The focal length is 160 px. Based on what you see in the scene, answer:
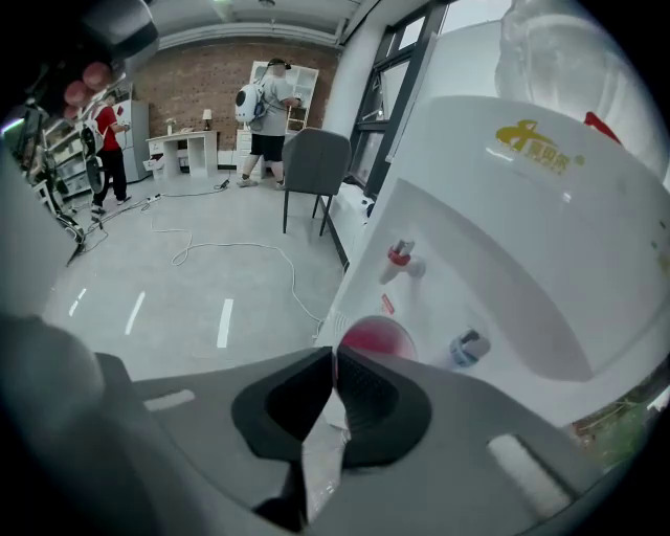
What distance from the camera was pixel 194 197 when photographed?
1.408 metres

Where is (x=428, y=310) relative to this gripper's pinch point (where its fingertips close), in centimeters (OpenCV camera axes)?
(11.9, -0.3, 6.4)

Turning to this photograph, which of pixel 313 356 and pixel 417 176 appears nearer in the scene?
pixel 313 356

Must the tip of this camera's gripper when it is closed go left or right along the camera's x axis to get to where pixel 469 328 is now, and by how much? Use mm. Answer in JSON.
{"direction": "right", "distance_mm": 136}

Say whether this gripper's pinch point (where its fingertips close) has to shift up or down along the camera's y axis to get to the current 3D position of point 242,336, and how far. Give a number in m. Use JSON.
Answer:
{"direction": "down", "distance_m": 0.265}

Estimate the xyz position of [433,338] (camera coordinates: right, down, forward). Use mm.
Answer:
(116, 82, 159)

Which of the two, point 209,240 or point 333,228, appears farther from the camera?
point 333,228

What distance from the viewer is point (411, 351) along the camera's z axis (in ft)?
0.379

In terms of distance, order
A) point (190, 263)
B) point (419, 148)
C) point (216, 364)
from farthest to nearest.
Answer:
point (190, 263), point (216, 364), point (419, 148)

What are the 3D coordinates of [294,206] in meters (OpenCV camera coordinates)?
(-0.461, -0.707, 1.726)

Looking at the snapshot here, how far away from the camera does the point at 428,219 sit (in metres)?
0.161

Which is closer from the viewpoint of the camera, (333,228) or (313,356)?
(313,356)

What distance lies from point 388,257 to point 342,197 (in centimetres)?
122.6

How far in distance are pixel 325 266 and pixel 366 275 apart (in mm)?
882

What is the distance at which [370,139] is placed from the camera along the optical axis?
1.624 m

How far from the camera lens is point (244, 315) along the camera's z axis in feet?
2.371

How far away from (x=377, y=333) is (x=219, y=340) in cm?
78.6

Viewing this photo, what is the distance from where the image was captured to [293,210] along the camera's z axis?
64.69 inches

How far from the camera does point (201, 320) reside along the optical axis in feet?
2.050

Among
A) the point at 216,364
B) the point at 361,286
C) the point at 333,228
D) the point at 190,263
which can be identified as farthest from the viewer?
the point at 333,228

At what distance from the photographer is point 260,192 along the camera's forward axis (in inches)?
72.05

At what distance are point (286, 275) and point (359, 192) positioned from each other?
108.3 cm

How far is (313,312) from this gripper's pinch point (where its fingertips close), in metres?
0.771

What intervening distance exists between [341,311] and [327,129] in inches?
107.77

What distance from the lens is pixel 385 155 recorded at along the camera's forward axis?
1.153 meters

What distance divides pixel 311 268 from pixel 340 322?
784mm

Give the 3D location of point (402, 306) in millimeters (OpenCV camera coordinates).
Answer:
(95, 54, 211)
